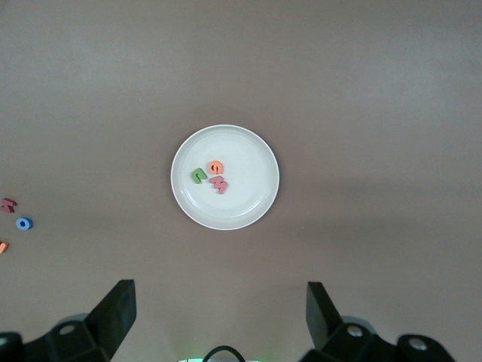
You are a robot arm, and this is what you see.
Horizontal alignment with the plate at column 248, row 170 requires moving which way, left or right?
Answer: right
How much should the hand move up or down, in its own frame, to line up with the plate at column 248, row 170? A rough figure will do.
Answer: 4 cm up
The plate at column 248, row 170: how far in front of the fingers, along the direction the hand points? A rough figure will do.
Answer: 40 cm
